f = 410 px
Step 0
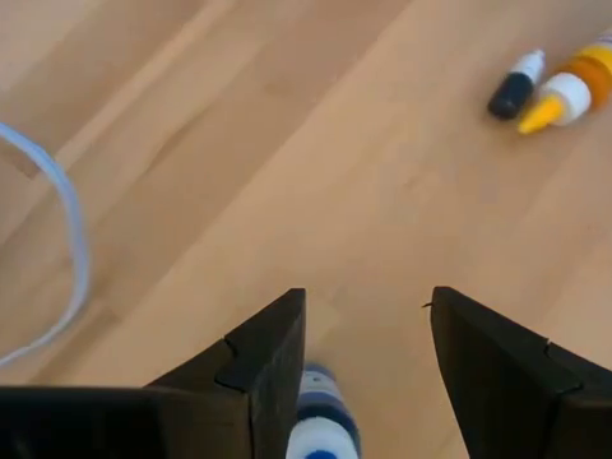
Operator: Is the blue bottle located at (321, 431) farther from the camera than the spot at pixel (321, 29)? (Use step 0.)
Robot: No
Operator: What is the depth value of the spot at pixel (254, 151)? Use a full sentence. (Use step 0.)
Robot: Measured from the camera, the spot at pixel (254, 151) is 0.251 m away.
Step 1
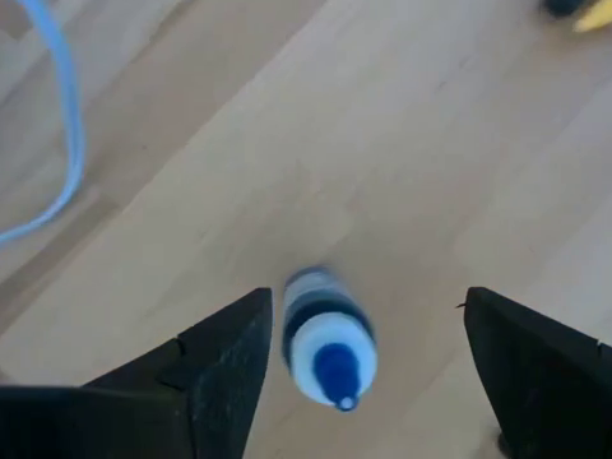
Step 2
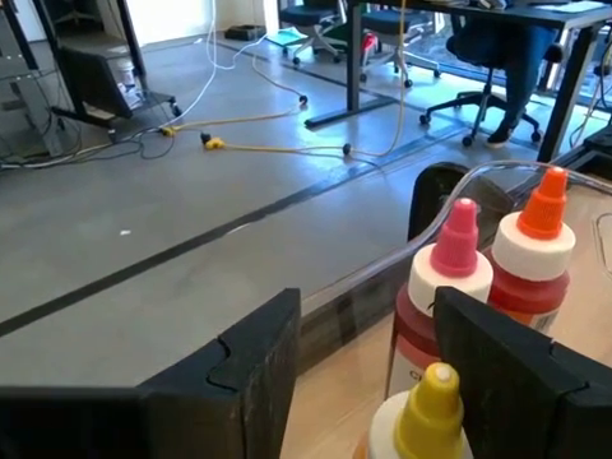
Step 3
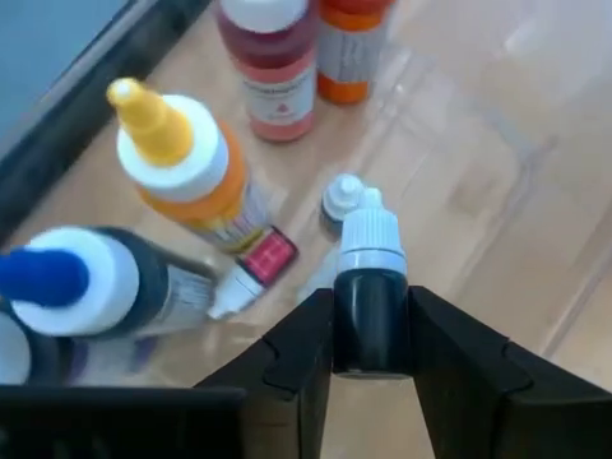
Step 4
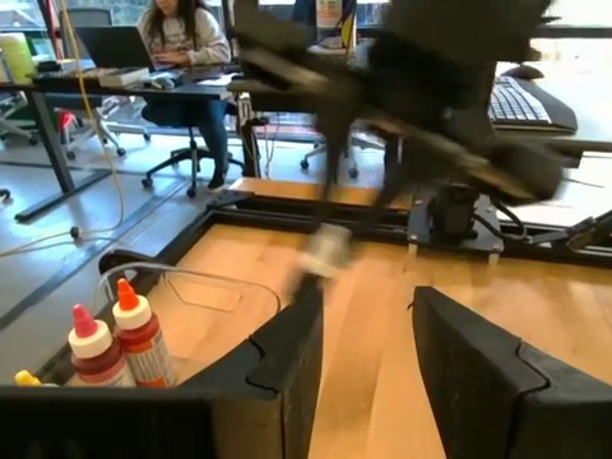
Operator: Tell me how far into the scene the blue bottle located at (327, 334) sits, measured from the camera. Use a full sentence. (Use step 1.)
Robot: The blue bottle located at (327, 334) is at a depth of 0.147 m.
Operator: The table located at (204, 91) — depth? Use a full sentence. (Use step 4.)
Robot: The table located at (204, 91) lies at roughly 1.646 m from the camera.
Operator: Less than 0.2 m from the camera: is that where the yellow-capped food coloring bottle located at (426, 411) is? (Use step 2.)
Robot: Yes
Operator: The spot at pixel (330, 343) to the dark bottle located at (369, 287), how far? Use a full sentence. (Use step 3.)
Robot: distance from the spot at pixel (330, 343) to the dark bottle located at (369, 287) is roughly 0.016 m
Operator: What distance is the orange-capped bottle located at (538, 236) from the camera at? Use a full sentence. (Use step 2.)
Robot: The photo places the orange-capped bottle located at (538, 236) at a depth of 0.149 m.
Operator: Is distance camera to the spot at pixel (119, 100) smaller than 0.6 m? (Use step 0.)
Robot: Yes
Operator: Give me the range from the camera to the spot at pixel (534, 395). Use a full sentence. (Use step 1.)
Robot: The range from the camera to the spot at pixel (534, 395) is 0.073 m.
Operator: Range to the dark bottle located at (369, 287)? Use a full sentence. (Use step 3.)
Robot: The distance from the camera to the dark bottle located at (369, 287) is 0.097 m.
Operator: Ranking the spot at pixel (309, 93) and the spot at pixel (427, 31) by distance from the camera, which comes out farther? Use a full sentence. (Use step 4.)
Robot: Between the spot at pixel (309, 93) and the spot at pixel (427, 31), the greater distance from the camera belongs to the spot at pixel (309, 93).
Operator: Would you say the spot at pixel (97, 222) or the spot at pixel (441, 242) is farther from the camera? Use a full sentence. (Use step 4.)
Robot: Comparing the spot at pixel (97, 222) with the spot at pixel (441, 242), the object at greater depth is the spot at pixel (97, 222).
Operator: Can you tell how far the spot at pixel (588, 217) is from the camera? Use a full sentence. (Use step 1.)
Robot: Relative to the camera, the spot at pixel (588, 217) sits at a depth of 0.239 m.
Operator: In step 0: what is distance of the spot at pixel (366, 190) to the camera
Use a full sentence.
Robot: Measured from the camera, the spot at pixel (366, 190) is 0.252 m away.
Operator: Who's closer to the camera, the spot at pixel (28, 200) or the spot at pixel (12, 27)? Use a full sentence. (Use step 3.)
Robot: Between the spot at pixel (12, 27) and the spot at pixel (28, 200), the nearer to the camera turns out to be the spot at pixel (28, 200).
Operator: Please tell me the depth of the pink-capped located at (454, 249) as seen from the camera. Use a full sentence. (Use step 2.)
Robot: The pink-capped located at (454, 249) is at a depth of 0.134 m.
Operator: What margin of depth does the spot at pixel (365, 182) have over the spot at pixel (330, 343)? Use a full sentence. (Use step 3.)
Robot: The extra depth of the spot at pixel (365, 182) over the spot at pixel (330, 343) is 0.124 m.
